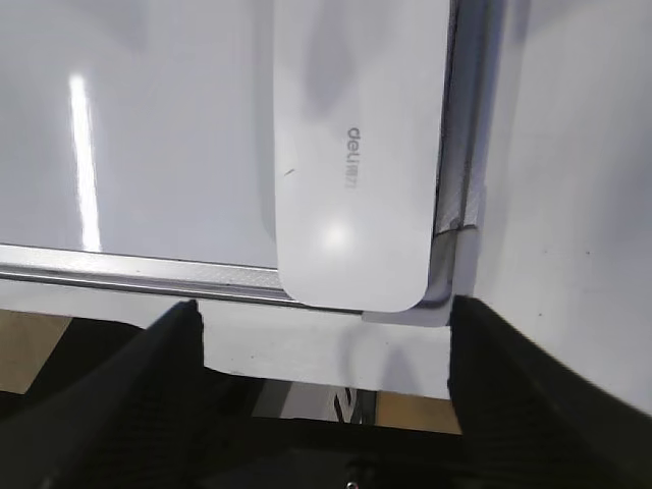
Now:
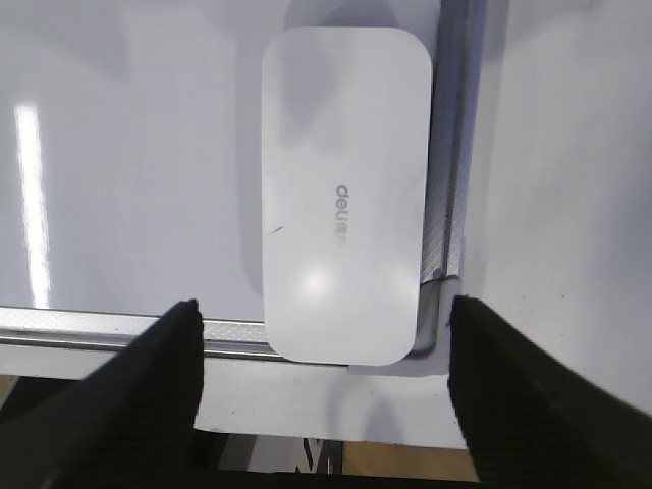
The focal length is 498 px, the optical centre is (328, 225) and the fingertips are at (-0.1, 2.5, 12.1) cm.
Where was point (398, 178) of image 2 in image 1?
[411, 119]
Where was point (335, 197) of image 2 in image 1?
[347, 139]
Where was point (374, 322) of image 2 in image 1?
[385, 268]
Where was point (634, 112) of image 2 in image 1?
out of view
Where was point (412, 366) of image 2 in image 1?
[426, 315]
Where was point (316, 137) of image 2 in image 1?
[327, 78]
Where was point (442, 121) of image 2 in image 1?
[463, 63]
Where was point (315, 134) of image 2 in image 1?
[326, 76]
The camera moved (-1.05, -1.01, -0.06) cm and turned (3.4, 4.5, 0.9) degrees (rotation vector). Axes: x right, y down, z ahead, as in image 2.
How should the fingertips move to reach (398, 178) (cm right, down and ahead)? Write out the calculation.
Match in image 1: (411, 119)
Lens distortion: small
With the camera's turn undone = (411, 119) rotated by (-3.4, -4.5, -0.9) degrees = (369, 149)
Parallax in x = 369 − 398 = -29 px
Pixels from centre = 369 − 328 = 41 px
Depth = (focal length × move right − pixels from centre × move ahead) / parallax = (498 × (-1.05) − 41 × (-0.06)) / (-29) = (-522.9 − (-2.46)) / (-29) = -520.44 / (-29) = 17.9 cm
Right of the camera = (x − centre x) × depth / focal length = (398 − 328) × 17.9 / 498 = 2.5 cm
Down from the camera = (y − centre y) × depth / focal length = (178 − 225) × 17.9 / 498 = -1.7 cm
Offset = (right, down, depth) − fingertips = (2.5, -1.7, 17.9) − (-0.1, 2.5, 12.1) = (2.6, -4.2, 5.8) cm
Would the fingertips close on that exact spot? no
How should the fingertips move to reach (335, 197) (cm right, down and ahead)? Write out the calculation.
Match in image 1: (347, 139)
Lens distortion: small
With the camera's turn undone = (347, 139) rotated by (-3.4, -4.5, -0.9) degrees = (307, 169)
Parallax in x = 307 − 335 = -28 px
Pixels from centre = 307 − 328 = -21 px
Depth = (focal length × move right − pixels from centre × move ahead) / parallax = (498 × (-1.05) − (-21) × (-0.06)) / (-28) = (-522.9 − 1.26) / (-28) = -524.16 / (-28) = 18.7 cm
Right of the camera = (x − centre x) × depth / focal length = (335 − 328) × 18.7 / 498 = 0.3 cm
Down from the camera = (y − centre y) × depth / focal length = (197 − 225) × 18.7 / 498 = -1.1 cm
Offset = (right, down, depth) − fingertips = (0.3, -1.1, 18.7) − (-0.1, 2.5, 12.1) = (0.4, -3.6, 6.6) cm
Would the fingertips close on that exact spot? no
